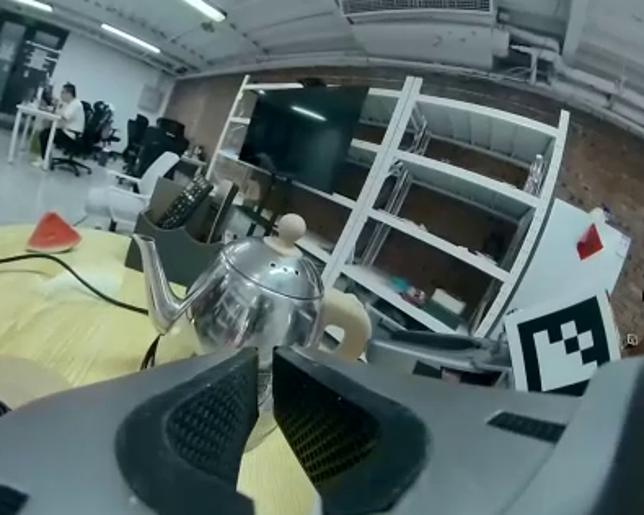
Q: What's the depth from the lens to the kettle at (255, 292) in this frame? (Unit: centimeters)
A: About 18.2 cm.
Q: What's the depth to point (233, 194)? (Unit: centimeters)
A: About 41.1 cm.
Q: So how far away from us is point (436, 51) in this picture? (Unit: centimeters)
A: About 171.3 cm.
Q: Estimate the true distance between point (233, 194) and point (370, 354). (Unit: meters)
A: About 0.340 m.
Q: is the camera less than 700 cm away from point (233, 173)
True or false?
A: True.
